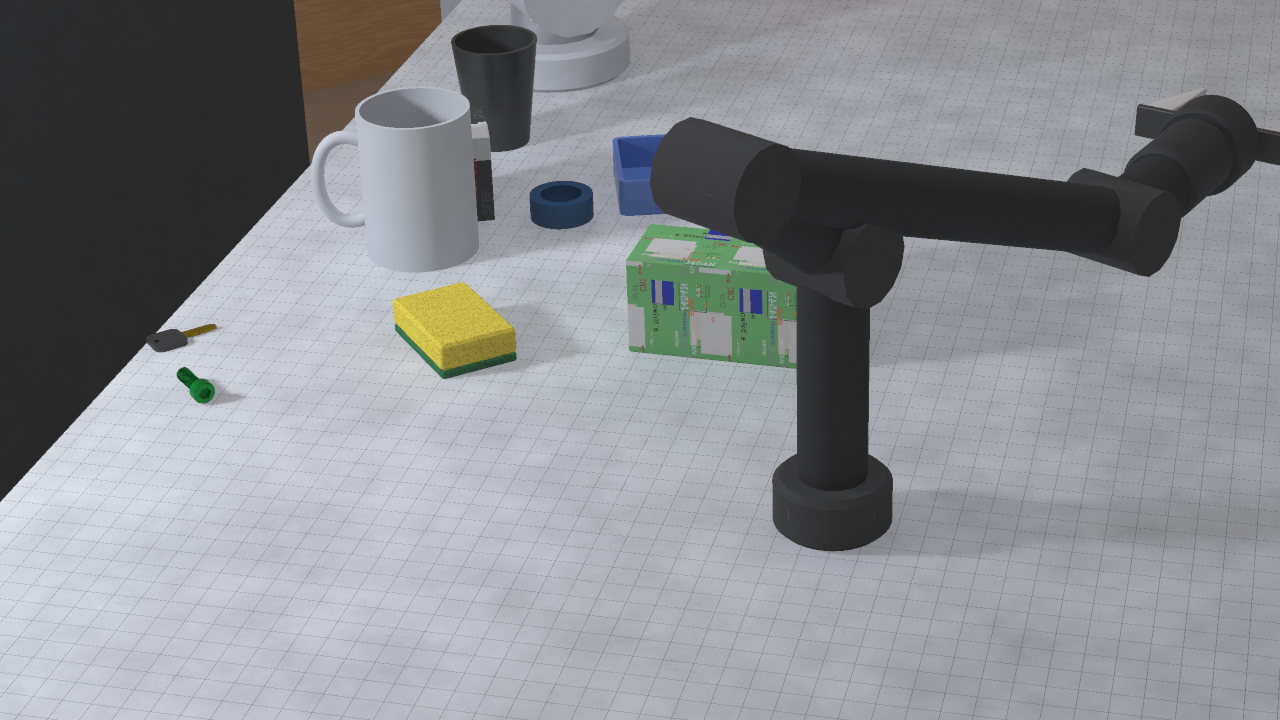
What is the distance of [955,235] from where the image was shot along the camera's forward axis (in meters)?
1.468

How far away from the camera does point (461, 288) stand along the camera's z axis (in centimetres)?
178.0

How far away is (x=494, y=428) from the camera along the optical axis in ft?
5.414

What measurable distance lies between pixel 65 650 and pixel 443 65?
926mm

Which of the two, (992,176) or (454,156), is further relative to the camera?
(454,156)

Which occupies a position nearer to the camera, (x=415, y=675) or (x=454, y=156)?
(x=415, y=675)

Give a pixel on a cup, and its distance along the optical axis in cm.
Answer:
(499, 79), 202.6 cm

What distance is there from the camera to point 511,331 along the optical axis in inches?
67.79

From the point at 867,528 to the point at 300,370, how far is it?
44.6 cm

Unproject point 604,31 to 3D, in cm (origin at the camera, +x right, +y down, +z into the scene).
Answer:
(-3.1, -28.8, 220.6)

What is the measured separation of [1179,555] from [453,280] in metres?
0.608

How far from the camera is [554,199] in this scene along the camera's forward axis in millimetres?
1956

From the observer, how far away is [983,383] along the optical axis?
1684 mm

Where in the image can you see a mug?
[410,178]

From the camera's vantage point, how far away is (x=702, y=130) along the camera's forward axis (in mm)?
1346

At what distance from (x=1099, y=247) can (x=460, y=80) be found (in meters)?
0.669

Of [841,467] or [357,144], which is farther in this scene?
[357,144]

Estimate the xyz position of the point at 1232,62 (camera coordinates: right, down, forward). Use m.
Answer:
(0.515, -0.258, 2.189)

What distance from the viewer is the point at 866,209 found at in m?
1.402
